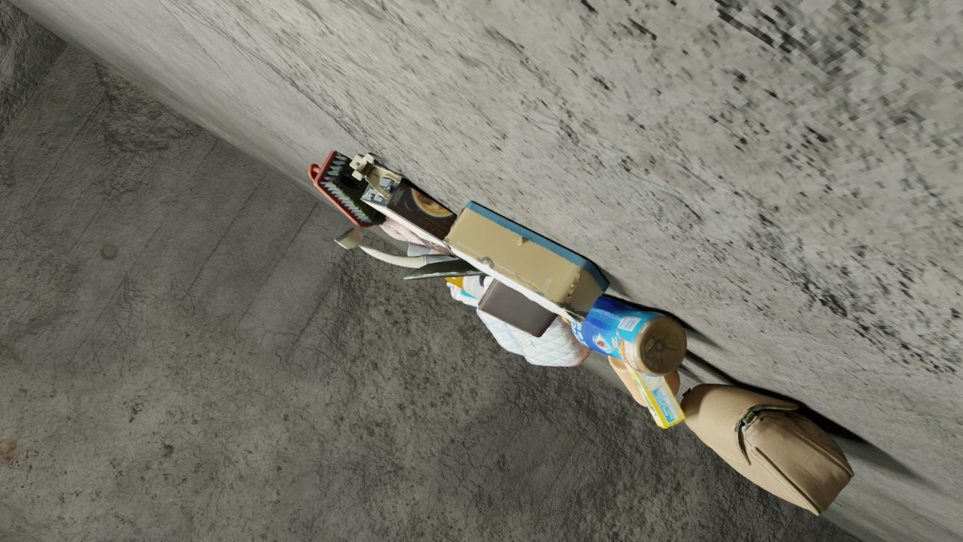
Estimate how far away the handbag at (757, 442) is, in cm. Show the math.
Endpoints: (696, 385), (837, 497)
Physical size ≈ 20.9 cm
Size in the image = sqrt((837 - 696)^2 + (497 - 385)^2) = 180 px
Focal length ≈ 690 px
Depth = focal length * physical size / size in the image = 690 * 20.9 / 180 = 80.1 cm
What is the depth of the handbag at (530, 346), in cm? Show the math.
Endpoints: (489, 330), (589, 348)
Physical size ≈ 14.9 cm
Size in the image = sqrt((589 - 489)^2 + (348 - 330)^2) = 102 px
Depth = focal length * physical size / size in the image = 690 * 14.9 / 102 = 100.8 cm
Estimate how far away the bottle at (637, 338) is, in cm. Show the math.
Endpoints: (571, 321), (676, 369)
Physical size ≈ 13.2 cm
Size in the image = sqrt((676 - 571)^2 + (369 - 321)^2) = 115 px
Depth = focal length * physical size / size in the image = 690 * 13.2 / 115 = 79.2 cm
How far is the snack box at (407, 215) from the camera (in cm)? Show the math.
Endpoints: (362, 194), (449, 248)
Physical size ≈ 14.3 cm
Size in the image = sqrt((449 - 362)^2 + (248 - 194)^2) = 102 px
Depth = focal length * physical size / size in the image = 690 * 14.3 / 102 = 96.7 cm
